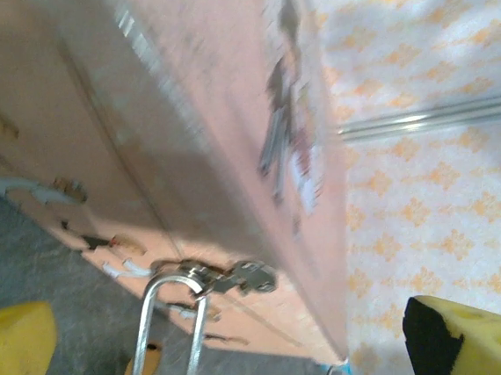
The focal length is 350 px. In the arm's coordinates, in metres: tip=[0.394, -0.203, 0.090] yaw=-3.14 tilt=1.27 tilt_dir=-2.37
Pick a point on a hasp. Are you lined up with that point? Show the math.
Hasp: pixel (239, 277)
Where the gripper would land if lowered vertically: (230, 315)
Offset right in the picture ≈ 0.025 m
Offset up in the picture ≈ 0.011 m
Picture right, in the arm's axes = (cos(yaw), sin(yaw)) = (cos(-3.14), sin(-3.14)) = (-1.000, -0.002)
Picture up, in the arm's axes = (-sin(yaw), cos(yaw)) = (0.002, -1.000)
Move = offset right × picture right + offset up × picture up = 0.025 × (-1.000, -0.002) + 0.011 × (0.002, -1.000) = (-0.025, -0.011) m
New position = tip + move = (0.394, -0.203) + (-0.025, -0.011) = (0.369, -0.214) m
Distance to move = √((-0.025)² + (-0.011)²) = 0.027 m
Lined up (within 0.02 m)? 0.027 ≥ 0.02, so no
